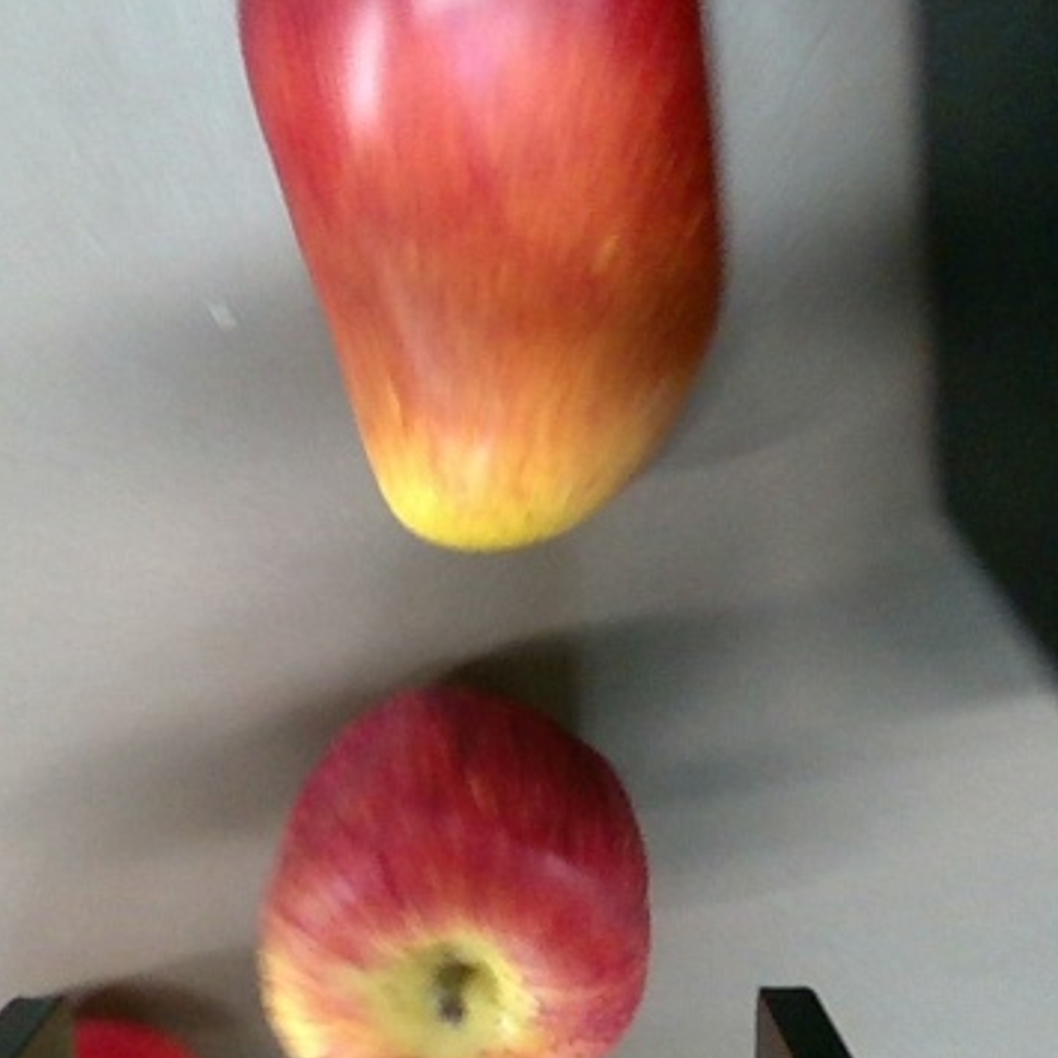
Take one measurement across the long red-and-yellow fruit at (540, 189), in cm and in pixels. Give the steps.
Actual size ≈ 5.6 cm
Edges: (290, 210), (718, 175)
Size in the image = √((718 − 290)² + (210 − 175)²) = 429 px
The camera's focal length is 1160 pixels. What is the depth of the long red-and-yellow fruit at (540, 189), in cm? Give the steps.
Distance = focal length × actual size ÷ size in the image = 1160 × 5.6 ÷ 429 = 15.1 cm
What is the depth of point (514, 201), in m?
0.140
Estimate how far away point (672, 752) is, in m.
0.236
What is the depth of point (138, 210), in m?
0.192
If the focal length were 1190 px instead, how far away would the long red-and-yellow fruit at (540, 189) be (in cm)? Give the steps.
Distance = focal length × actual size ÷ size in the image = 1190 × 5.6 ÷ 429 = 15.5 cm
